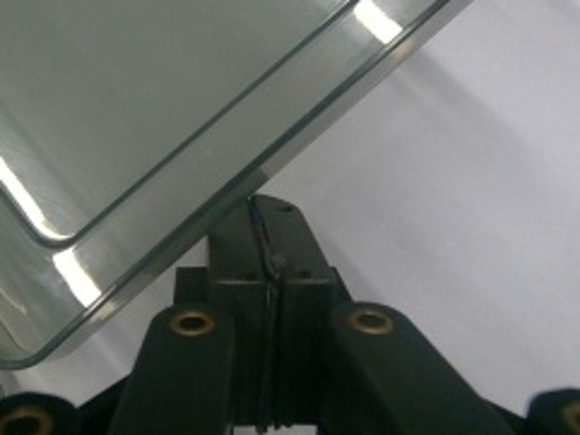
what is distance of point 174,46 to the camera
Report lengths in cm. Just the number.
12.5

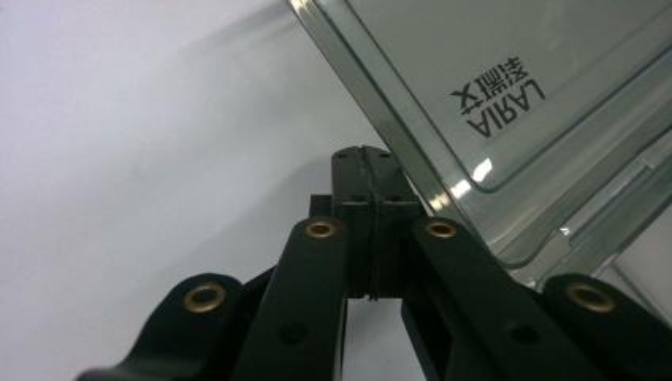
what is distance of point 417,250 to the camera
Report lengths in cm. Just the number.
7.3

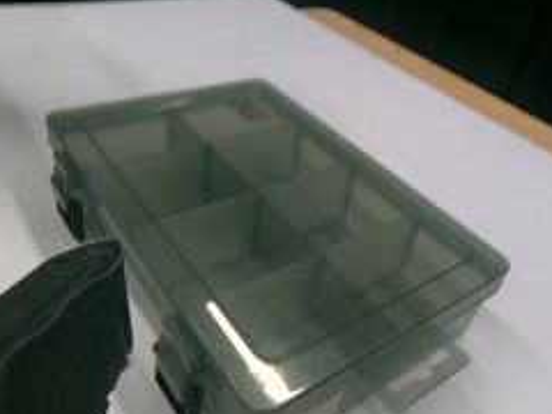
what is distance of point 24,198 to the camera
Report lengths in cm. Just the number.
28.0

